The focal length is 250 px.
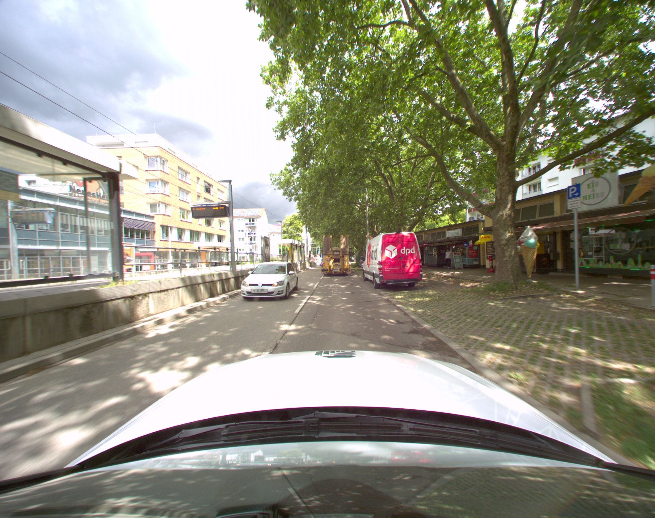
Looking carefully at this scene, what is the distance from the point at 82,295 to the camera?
4496mm

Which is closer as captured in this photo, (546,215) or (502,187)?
(502,187)

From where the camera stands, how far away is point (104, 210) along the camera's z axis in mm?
5172

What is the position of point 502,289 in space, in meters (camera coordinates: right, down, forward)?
(5.89, 1.09, 8.47)

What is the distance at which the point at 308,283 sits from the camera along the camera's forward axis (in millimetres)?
15247

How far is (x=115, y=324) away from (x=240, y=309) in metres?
2.95

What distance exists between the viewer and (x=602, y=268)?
9.86m

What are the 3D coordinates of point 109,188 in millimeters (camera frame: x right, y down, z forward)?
(-4838, -1472, 5315)

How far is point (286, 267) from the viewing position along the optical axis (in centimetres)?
1173

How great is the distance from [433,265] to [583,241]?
1449 centimetres

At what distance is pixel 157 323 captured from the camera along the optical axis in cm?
575

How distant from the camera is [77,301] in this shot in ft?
14.5

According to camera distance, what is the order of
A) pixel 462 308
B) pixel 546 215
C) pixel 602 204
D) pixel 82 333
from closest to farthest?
1. pixel 82 333
2. pixel 462 308
3. pixel 602 204
4. pixel 546 215

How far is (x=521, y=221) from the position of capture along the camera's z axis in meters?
12.8

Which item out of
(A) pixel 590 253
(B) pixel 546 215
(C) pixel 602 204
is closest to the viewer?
(C) pixel 602 204

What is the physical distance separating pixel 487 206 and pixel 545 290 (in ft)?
11.6

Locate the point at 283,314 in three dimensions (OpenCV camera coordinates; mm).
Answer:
(-1366, 1569, 6874)

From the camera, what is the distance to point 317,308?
24.6ft

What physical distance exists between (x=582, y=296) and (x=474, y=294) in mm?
2694

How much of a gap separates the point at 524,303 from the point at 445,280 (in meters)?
6.73

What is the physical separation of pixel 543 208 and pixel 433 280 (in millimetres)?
6771

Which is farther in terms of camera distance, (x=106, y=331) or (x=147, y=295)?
(x=147, y=295)

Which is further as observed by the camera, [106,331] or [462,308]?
[462,308]
